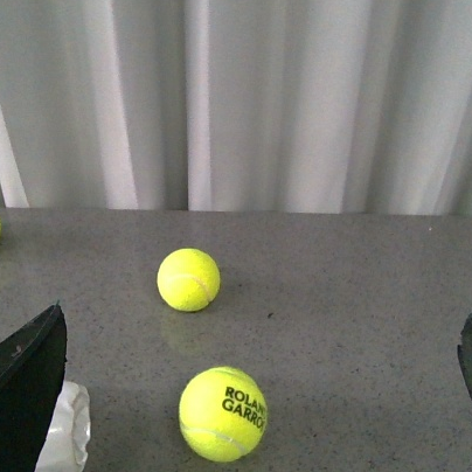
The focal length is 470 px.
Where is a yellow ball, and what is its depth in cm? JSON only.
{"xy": [222, 403], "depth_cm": 33.3}
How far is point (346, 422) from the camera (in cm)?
39.2
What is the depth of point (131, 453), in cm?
36.4
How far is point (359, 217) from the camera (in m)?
0.697
